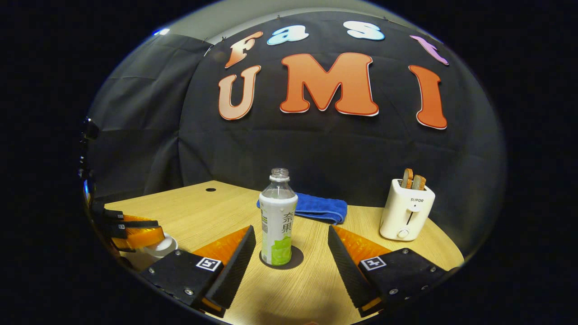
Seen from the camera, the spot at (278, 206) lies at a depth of 18.7 centimeters.
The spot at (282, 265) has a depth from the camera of 22.3 centimeters.
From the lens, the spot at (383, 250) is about 7.8 centimeters away.
